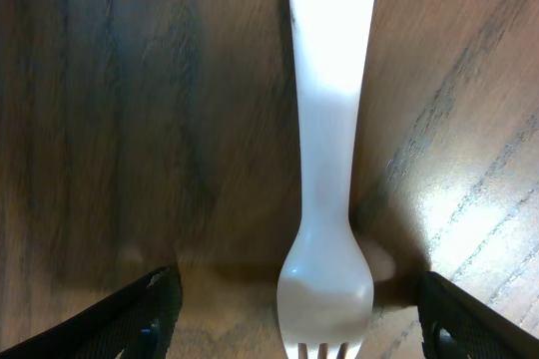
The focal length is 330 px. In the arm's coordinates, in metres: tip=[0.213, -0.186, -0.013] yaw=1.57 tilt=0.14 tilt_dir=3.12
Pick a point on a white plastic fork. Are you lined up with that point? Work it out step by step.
White plastic fork: at (324, 284)
Spot straight below the gripper: (293, 297)
Offset right in the picture ≈ 0.008 m
Offset up in the picture ≈ 0.010 m
Picture right, in the arm's axes = (cos(yaw), sin(yaw)) = (cos(1.57), sin(1.57)) = (0.001, 1.000)
Picture up, in the arm's axes = (-sin(yaw), cos(yaw)) = (-1.000, 0.001)
Move = offset right * picture right + offset up * picture up = 0.008 * (0.001, 1.000) + 0.010 * (-1.000, 0.001) = (-0.010, 0.008) m
Target = tip + move = (0.213, -0.186) + (-0.010, 0.008) = (0.203, -0.178) m
Distance to move = sqrt((-0.010)^2 + 0.008^2) = 0.013 m
Lined up (within 0.02 m)? 0.013 < 0.02, so yes
